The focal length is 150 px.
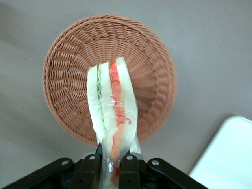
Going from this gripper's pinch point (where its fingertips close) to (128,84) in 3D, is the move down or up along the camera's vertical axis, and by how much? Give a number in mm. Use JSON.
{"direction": "up", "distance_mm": 65}

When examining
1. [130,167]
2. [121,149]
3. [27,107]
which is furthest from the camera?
[27,107]

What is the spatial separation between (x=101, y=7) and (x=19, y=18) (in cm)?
19.9

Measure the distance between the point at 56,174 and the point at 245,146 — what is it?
1.510 ft

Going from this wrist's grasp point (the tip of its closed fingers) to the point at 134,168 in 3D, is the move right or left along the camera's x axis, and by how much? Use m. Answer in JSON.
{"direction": "right", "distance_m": 0.017}

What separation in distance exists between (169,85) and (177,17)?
156 mm

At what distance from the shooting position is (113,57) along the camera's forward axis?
1.145 ft

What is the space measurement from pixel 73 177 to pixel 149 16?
347mm

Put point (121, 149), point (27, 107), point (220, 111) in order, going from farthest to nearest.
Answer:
point (27, 107) → point (220, 111) → point (121, 149)

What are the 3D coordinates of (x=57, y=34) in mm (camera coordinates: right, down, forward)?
(-167, -148, 363)

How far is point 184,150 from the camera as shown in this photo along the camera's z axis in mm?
408

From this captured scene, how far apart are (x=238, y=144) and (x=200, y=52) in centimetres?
25.6

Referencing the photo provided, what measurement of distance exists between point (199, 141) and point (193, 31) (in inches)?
10.75

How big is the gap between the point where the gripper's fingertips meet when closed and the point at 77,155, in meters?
0.324

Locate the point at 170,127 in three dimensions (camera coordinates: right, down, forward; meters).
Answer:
(0.111, 0.080, 0.395)

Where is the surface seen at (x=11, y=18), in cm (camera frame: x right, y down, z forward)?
(-27.3, -18.4, 36.2)

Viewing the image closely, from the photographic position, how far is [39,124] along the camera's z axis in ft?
1.382

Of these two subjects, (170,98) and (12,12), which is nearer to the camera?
(170,98)

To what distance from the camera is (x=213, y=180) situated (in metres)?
0.419

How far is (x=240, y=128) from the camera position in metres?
0.379

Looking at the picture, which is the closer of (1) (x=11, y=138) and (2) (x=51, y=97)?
(2) (x=51, y=97)

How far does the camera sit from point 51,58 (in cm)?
32.1

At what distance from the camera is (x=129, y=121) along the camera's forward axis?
0.470 feet

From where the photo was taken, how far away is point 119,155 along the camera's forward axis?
0.412 feet

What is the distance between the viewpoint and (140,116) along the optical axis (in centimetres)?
37.6

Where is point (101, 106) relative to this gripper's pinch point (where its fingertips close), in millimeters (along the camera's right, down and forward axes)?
(-14, -42, -9)
